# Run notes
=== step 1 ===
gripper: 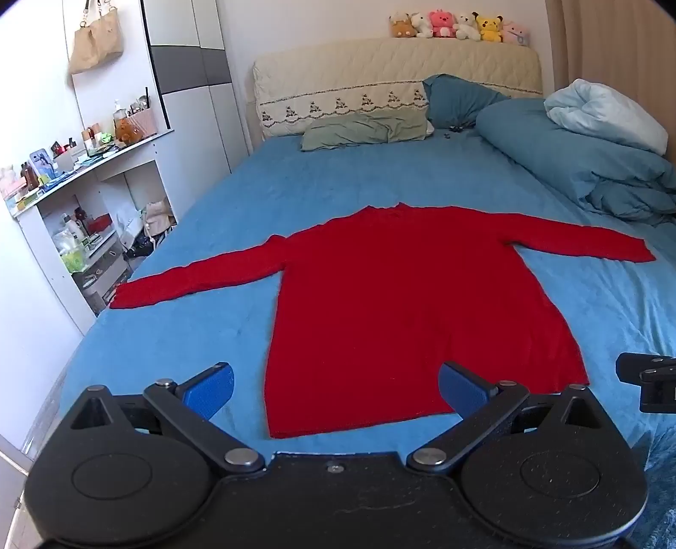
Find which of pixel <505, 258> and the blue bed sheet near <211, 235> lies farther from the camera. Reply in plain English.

It would be the blue bed sheet near <211, 235>.

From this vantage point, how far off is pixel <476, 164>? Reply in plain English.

The camera is 98.2 cm from pixel <476, 164>.

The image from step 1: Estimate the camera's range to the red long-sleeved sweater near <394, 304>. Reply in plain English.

Roughly 47.6 cm from the viewpoint.

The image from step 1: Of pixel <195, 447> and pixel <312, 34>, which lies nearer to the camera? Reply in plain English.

It's pixel <195, 447>.

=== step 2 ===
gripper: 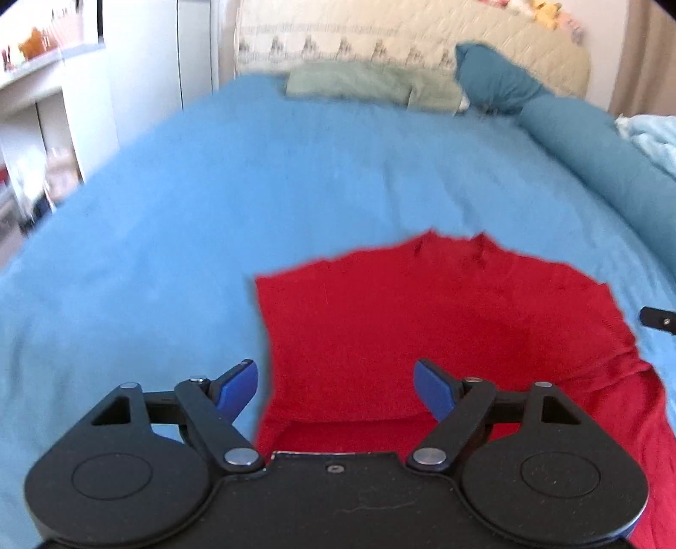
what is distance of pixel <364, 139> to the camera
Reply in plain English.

About 62.5 cm.

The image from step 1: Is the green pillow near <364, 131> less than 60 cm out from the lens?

No.

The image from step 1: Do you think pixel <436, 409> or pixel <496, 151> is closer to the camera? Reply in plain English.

Pixel <436, 409> sits closer.

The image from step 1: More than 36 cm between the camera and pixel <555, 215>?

Yes.

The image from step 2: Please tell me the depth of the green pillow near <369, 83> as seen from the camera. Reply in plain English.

It's roughly 92.0 cm from the lens.

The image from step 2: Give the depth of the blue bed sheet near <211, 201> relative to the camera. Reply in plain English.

Approximately 39.6 cm.

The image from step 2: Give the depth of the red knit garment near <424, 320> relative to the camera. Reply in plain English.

Depth: 27.1 cm.

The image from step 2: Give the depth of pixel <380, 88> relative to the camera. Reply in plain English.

Estimated at 92.2 cm.

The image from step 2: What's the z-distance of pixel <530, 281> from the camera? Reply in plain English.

That's 32.5 cm.

